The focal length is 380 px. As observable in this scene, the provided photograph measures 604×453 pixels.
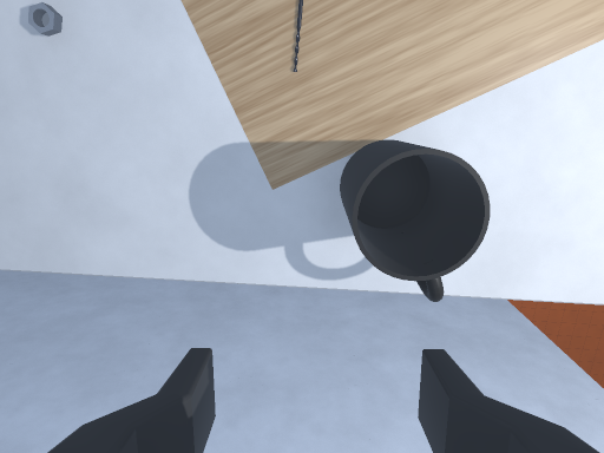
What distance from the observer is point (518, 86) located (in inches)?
11.86

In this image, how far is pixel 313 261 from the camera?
34.5 cm

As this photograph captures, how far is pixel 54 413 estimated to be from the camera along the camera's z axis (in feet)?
1.28

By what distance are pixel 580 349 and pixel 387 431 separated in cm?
99.7

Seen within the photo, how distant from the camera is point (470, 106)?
12.06 inches

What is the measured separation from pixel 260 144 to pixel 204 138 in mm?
47

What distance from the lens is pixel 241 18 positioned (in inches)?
11.57

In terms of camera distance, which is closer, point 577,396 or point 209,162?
point 209,162

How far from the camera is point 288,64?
30.2 centimetres

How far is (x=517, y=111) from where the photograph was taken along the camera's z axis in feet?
1.00

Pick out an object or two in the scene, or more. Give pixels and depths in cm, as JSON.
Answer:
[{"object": "nut", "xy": [37, 19], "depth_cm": 29.3}, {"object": "mug", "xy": [414, 210], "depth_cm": 32.6}]

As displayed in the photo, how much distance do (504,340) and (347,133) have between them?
0.44 metres

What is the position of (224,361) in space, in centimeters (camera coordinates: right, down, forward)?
(-9.9, 17.3, 48.7)

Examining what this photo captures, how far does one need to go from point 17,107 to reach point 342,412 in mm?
421

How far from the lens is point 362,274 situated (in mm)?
347

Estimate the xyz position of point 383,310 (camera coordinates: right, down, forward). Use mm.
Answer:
(138, 142, 642)

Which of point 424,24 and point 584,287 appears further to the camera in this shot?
point 584,287

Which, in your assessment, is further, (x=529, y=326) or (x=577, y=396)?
(x=529, y=326)
